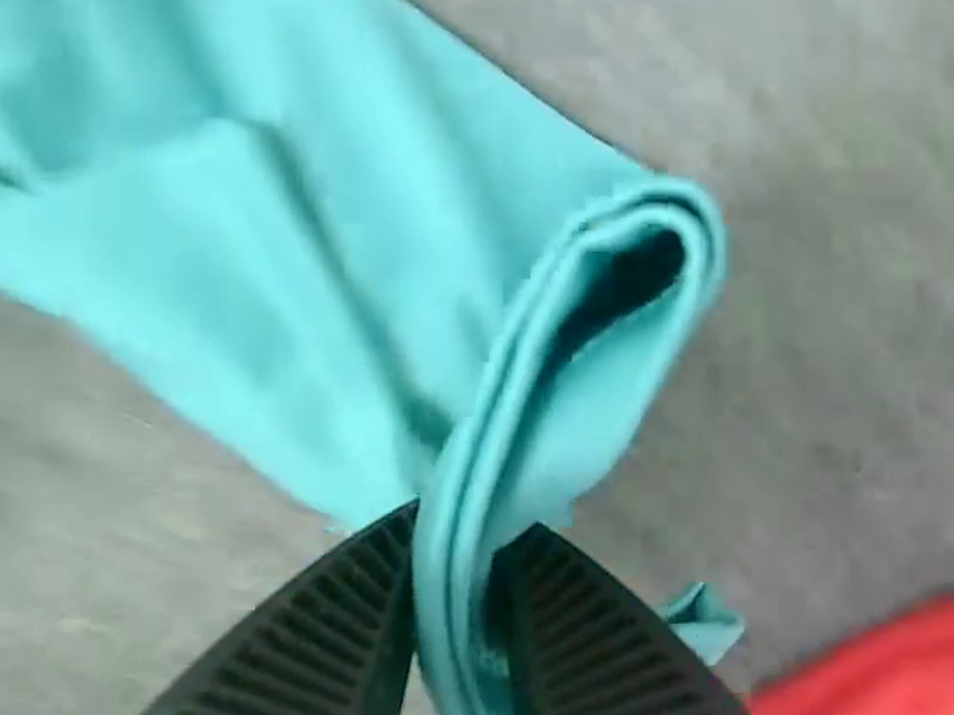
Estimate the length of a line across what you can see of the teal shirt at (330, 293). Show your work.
Actual span ≈ 13.7 cm
Edges: (200, 426), (529, 92)
Span in pixels = √((529 − 200)² + (426 − 92)²) = 469 px
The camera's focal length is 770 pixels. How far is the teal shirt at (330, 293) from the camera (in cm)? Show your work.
Distance = focal length × actual span ÷ span in pixels = 770 × 13.7 ÷ 469 = 22.5 cm
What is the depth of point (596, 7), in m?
0.218
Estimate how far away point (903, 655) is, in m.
0.269
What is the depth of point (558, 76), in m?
0.222
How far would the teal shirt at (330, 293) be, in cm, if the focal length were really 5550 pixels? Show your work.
Distance = focal length × actual span ÷ span in pixels = 5550 × 13.7 ÷ 469 = 162.1 cm
